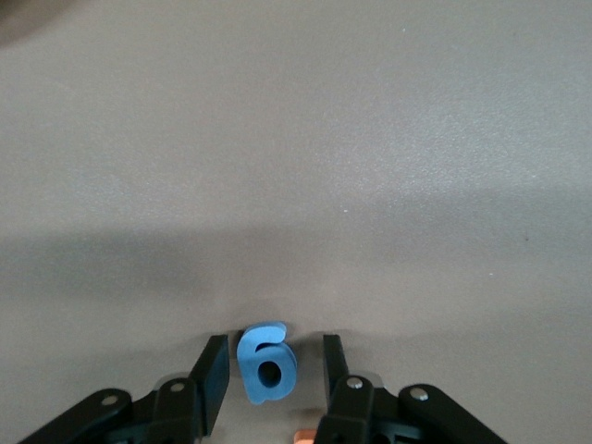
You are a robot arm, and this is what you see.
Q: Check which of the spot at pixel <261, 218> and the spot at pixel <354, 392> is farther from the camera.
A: spot at pixel <261, 218>
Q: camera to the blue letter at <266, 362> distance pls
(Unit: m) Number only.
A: 0.159
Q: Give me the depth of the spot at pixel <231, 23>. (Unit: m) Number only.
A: 0.155
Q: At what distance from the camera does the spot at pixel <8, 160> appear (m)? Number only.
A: 0.158
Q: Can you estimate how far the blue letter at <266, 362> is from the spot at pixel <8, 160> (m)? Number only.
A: 0.146
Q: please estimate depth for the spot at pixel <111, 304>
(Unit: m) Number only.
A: 0.160
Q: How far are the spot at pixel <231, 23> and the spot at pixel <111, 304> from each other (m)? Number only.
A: 0.136
